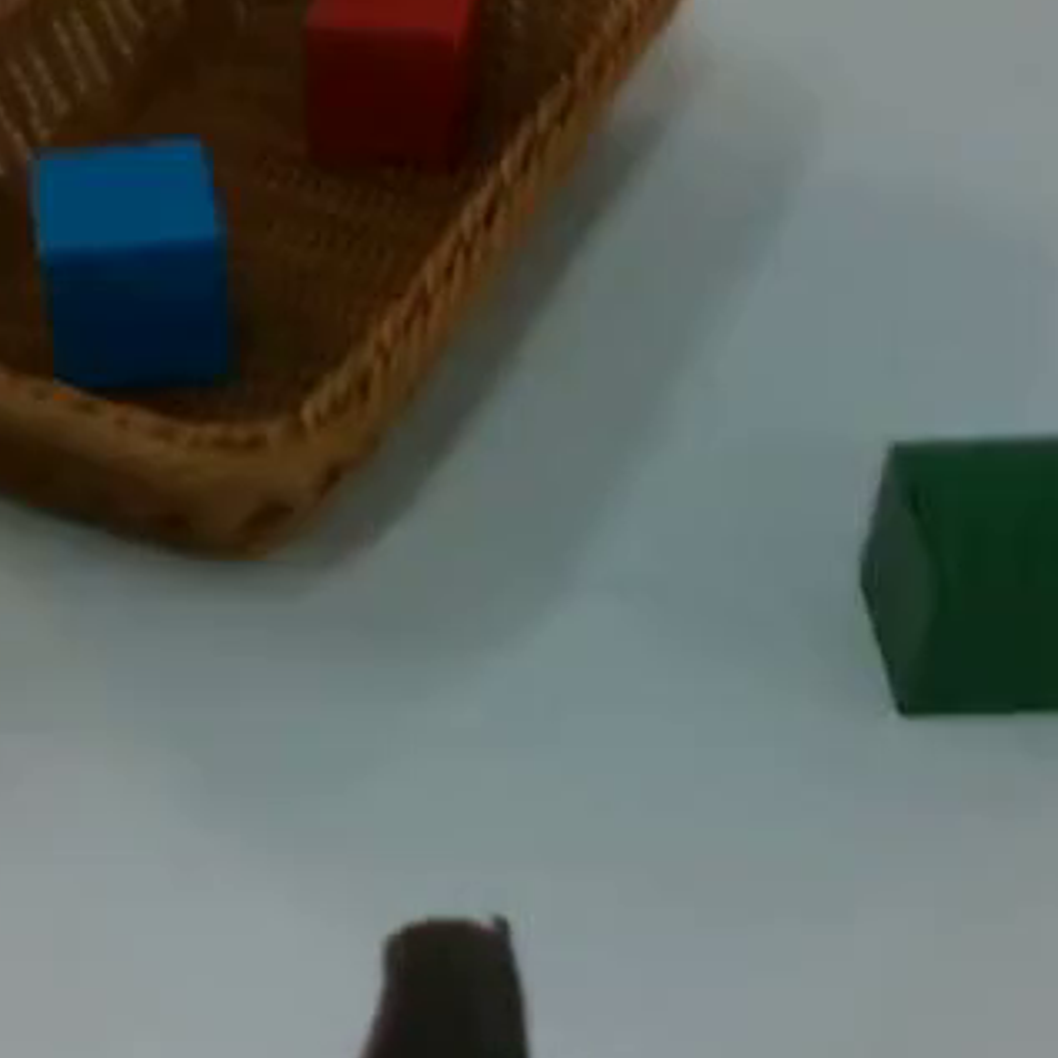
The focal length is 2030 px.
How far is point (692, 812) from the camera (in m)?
0.484
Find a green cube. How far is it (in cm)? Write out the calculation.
Location: (999, 562)
Edges: (996, 442), (1008, 712)
Apparent span = √((1008 - 996)² + (712 - 442)²) = 270 px
Real span ≈ 6.6 cm
Depth = focal length · real span / apparent span = 2030 · 6.6 / 270 = 49.6 cm
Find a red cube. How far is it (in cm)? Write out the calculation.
Location: (392, 18)
Edges: (304, 53), (471, 59)
Apparent span = √((471 - 304)² + (59 - 53)²) = 167 px
Real span ≈ 5.1 cm
Depth = focal length · real span / apparent span = 2030 · 5.1 / 167 = 62.0 cm
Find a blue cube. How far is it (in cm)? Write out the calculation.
Location: (131, 228)
Edges: (121, 148), (143, 384)
Apparent span = √((143 - 121)² + (384 - 148)²) = 237 px
Real span ≈ 6.6 cm
Depth = focal length · real span / apparent span = 2030 · 6.6 / 237 = 56.5 cm
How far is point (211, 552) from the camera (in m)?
0.538
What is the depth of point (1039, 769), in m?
0.490
